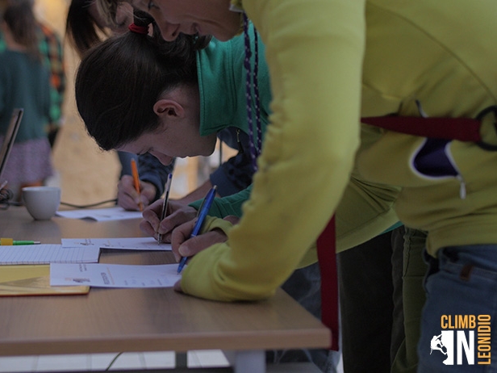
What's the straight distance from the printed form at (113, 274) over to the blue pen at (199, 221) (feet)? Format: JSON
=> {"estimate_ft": 0.5}
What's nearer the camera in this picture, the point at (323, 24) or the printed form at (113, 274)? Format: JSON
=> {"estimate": "point at (323, 24)"}
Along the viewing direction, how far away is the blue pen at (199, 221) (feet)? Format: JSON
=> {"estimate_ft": 4.6}
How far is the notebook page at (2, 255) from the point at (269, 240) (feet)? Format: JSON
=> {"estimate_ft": 1.7}
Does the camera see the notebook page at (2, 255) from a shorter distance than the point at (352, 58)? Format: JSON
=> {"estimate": false}
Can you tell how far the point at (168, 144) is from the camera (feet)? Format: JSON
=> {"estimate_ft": 5.4}
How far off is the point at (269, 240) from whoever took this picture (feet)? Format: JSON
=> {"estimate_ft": 3.6}
